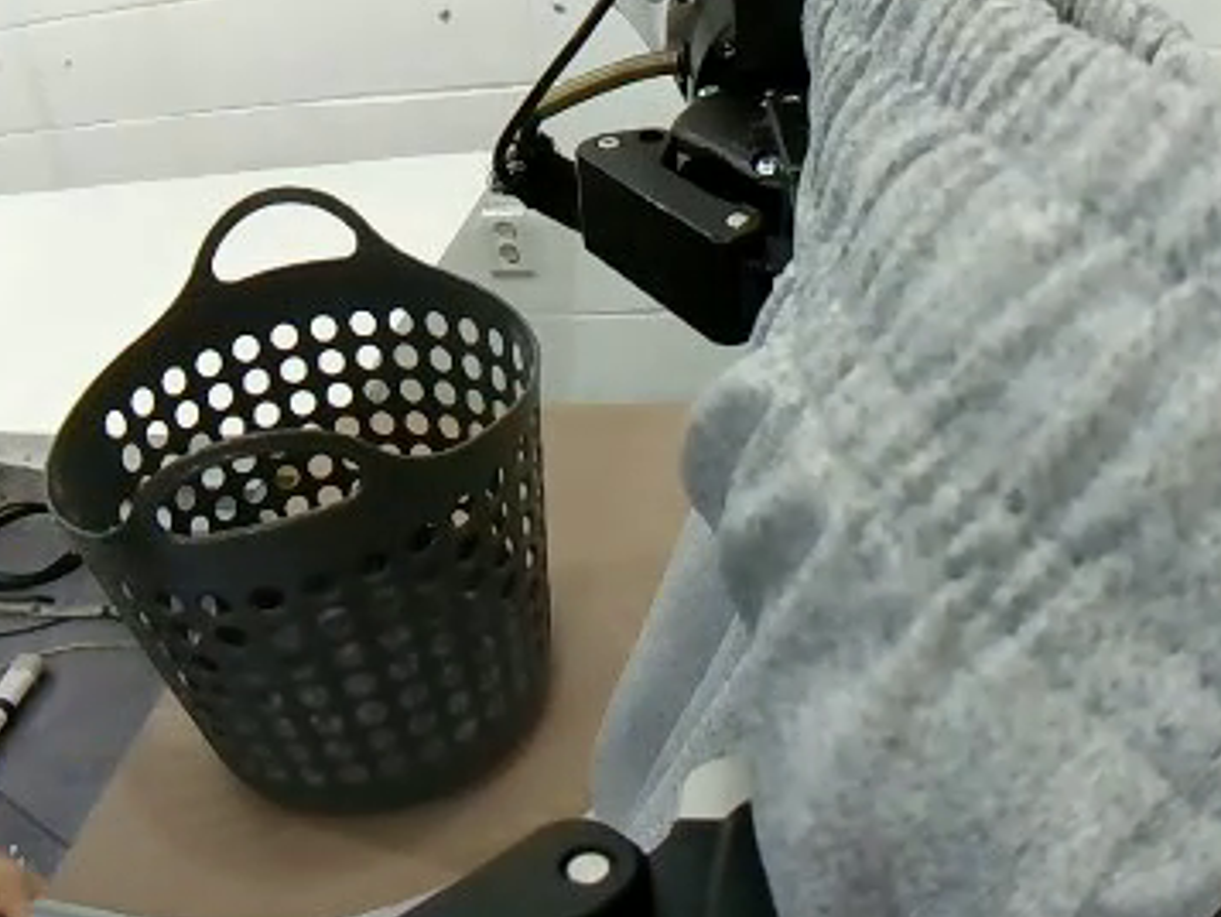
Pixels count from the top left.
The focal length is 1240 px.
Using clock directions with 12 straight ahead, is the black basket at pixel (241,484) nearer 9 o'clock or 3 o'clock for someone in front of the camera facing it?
3 o'clock

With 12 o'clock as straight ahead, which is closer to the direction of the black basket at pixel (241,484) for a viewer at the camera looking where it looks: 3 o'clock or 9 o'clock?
9 o'clock

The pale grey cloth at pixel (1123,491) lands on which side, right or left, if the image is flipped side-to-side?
left

